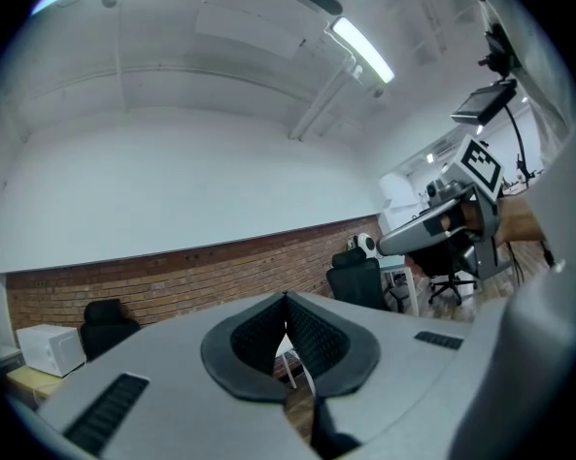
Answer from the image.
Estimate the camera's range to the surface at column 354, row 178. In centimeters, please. around 261.1 cm
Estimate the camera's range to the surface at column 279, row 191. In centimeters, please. around 151.7 cm
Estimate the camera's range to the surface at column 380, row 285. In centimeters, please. around 116.4 cm
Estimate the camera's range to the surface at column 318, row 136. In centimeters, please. around 240.7 cm
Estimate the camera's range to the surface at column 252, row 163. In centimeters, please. around 144.0 cm
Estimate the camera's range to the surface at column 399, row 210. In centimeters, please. around 338.8 cm
